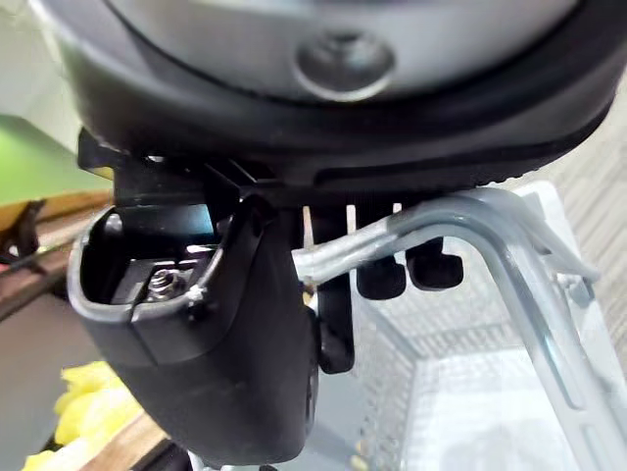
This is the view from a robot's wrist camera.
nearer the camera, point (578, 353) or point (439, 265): Point (578, 353)
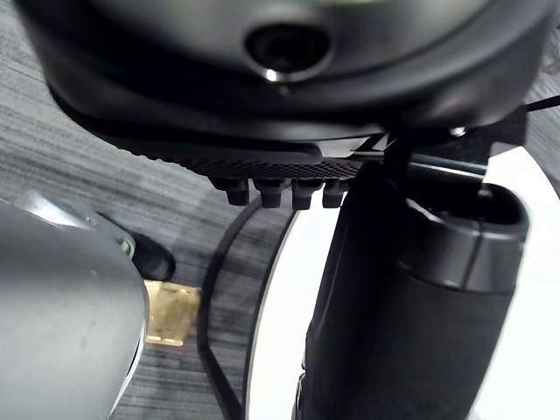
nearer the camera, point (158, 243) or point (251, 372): Point (251, 372)
